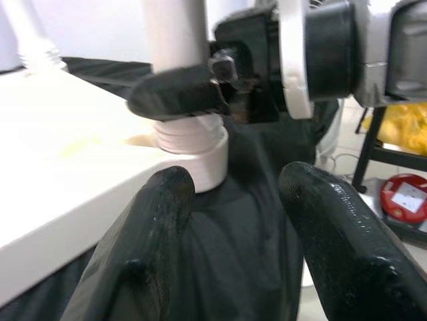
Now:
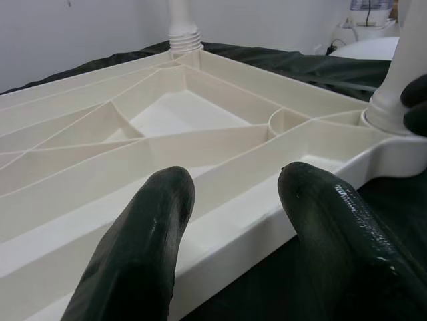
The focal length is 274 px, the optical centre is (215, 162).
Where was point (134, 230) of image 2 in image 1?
on the gripper
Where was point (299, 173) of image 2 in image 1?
on the gripper
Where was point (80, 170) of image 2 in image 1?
out of view
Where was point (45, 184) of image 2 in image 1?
out of view
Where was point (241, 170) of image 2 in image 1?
out of view
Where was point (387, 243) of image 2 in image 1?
on the gripper
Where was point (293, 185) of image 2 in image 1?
on the gripper
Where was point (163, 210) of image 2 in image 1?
on the gripper
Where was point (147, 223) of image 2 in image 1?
on the gripper
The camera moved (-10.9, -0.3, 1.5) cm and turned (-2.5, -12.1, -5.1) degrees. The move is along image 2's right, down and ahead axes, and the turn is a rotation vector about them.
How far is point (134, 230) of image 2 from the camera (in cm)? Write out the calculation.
Match in image 1: it moves with the camera, so can't triangulate
Depth by eye ≈ 6.1 cm
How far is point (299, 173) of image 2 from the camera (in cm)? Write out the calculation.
Match in image 1: it moves with the camera, so can't triangulate
Depth by eye ≈ 8.7 cm
